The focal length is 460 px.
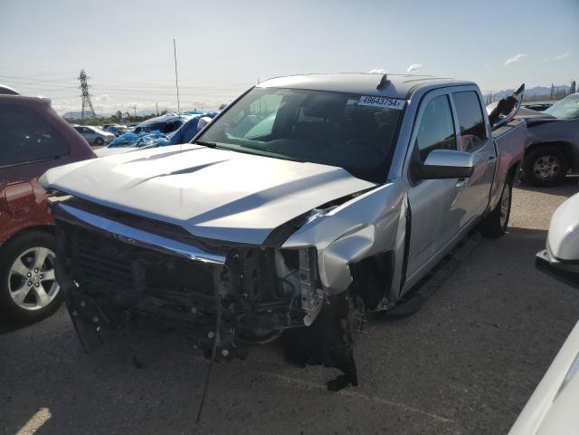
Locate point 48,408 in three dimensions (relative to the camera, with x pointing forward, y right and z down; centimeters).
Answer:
(265, -137, 108)

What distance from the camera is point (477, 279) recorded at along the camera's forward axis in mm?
4582

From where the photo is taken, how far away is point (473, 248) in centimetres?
521

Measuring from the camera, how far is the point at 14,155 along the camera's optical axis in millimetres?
3527

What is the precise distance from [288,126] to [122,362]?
6.72ft

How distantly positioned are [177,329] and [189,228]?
2.17ft

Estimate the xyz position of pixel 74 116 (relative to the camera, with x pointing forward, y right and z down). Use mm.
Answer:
(79062, -36567, -17167)

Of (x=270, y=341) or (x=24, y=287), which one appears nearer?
(x=270, y=341)

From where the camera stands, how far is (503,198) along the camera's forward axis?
19.0 feet

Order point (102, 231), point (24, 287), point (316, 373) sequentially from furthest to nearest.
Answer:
point (24, 287), point (316, 373), point (102, 231)

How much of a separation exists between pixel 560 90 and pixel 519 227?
46.6 m

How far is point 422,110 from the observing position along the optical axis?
3.34 meters

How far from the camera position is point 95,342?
9.41ft

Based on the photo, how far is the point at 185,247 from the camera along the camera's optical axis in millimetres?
2125

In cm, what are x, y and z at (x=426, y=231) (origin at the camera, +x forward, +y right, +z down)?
(339, 100, 10)

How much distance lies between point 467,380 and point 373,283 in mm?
864

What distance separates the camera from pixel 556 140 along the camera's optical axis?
29.6 ft

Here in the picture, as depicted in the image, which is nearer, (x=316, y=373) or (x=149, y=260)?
(x=149, y=260)

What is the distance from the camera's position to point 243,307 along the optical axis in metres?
2.25

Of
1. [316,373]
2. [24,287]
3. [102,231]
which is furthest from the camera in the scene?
[24,287]

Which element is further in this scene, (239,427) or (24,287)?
(24,287)

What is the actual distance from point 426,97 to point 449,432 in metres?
2.26

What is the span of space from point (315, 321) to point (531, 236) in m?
4.69
